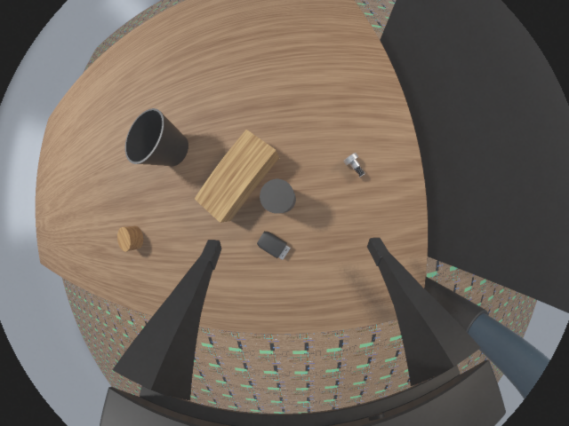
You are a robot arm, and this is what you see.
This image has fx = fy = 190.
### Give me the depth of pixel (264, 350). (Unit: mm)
1235

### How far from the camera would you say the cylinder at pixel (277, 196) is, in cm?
20.9

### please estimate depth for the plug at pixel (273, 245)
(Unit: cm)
26.1

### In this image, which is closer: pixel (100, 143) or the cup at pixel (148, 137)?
cup at pixel (148, 137)

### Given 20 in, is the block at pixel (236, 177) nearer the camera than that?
yes

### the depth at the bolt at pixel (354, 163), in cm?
24.4

